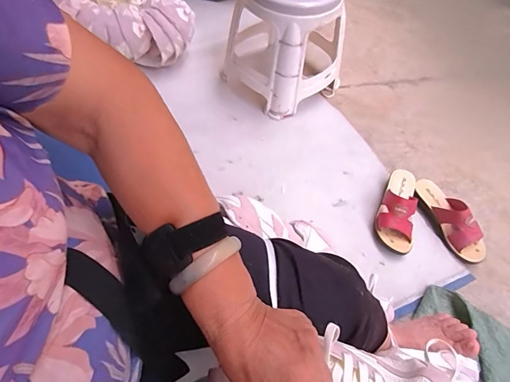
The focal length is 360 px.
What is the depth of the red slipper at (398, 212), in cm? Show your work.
Edge pixels: (402, 169), (392, 250)
Real span across the view ≈ 19.6 cm
Span in the image = √((402 − 392)² + (250 − 169)²) = 82 px
Depth = focal length × real span ÷ span in the image = 360 × 19.6 ÷ 82 = 86.0 cm
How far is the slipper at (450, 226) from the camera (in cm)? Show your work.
Edge pixels: (427, 179), (478, 263)
Real span across the view ≈ 23.7 cm
Span in the image = √((478 − 427)² + (263 − 179)²) = 98 px
Depth = focal length × real span ÷ span in the image = 360 × 23.7 ÷ 98 = 87.1 cm
